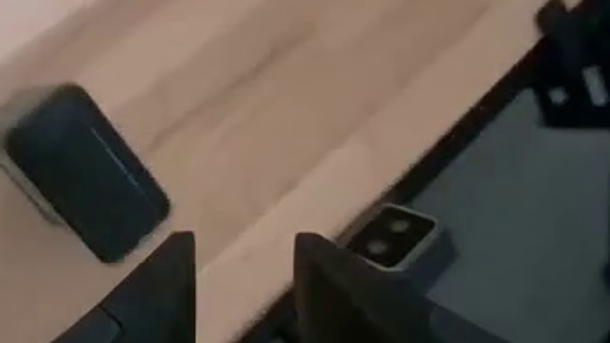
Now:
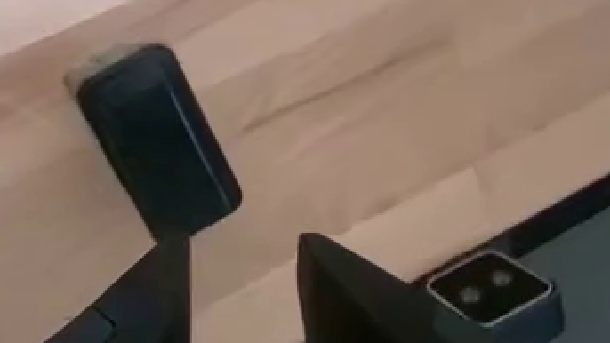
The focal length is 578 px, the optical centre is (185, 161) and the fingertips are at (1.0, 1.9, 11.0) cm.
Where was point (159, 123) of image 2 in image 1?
[86, 154]
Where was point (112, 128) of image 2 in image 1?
[42, 167]
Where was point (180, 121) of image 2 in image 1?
[103, 148]
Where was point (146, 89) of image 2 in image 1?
[69, 126]
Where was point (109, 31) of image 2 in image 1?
[10, 77]
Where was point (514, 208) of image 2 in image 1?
[396, 164]
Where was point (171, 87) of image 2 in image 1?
[90, 119]
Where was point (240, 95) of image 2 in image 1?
[145, 113]
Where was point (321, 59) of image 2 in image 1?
[208, 66]
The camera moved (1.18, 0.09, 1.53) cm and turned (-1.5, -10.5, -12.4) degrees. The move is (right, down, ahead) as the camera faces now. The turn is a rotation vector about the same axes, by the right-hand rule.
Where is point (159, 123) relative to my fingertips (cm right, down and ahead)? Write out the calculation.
Match in image 1: (86, 154)
Lens distortion: small
Without the rotation = (86, 154) rotated by (1.5, 10.5, 12.4) degrees = (197, 130)
Shift in x = 197 - 159 = 38 px
Pixels from centre = 197 - 185 = 12 px
Depth = (focal length * move right - pixels from centre * move ahead) / shift = (578 * 1.18 - 12 * 1.53) / 38 = (682.04 - 18.36) / 38 = 663.68 / 38 = 17.5 cm
Right of the camera = (x - centre x) * depth / focal length = (159 - 185) * 17.5 / 578 = -0.8 cm
Down from the camera = (y - centre y) * depth / focal length = (123 - 161) * 17.5 / 578 = -1.2 cm
From the fingertips = (right, down, depth) - fingertips = (-0.8, -1.2, 17.5) - (1.0, 1.9, 11.0) = (-1.8, -3.1, 6.5) cm
Would closing now pinch that exact spot? no
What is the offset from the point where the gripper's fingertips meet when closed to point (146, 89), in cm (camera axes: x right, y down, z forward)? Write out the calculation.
Match in image 1: (69, 126)
Lens distortion: small
Without the rotation = (69, 126) rotated by (1.5, 10.5, 12.4) degrees = (187, 99)
Shift in x = 187 - 146 = 41 px
Pixels from centre = 187 - 185 = 2 px
Depth = (focal length * move right - pixels from centre * move ahead) / shift = (578 * 1.18 - 2 * 1.53) / 41 = (682.04 - 3.06) / 41 = 678.98 / 41 = 16.6 cm
Right of the camera = (x - centre x) * depth / focal length = (146 - 185) * 16.6 / 578 = -1.1 cm
Down from the camera = (y - centre y) * depth / focal length = (89 - 161) * 16.6 / 578 = -2.1 cm
From the fingertips = (right, down, depth) - fingertips = (-1.1, -2.1, 16.6) - (1.0, 1.9, 11.0) = (-2.1, -4.0, 5.6) cm
Would closing now pinch that exact spot? no
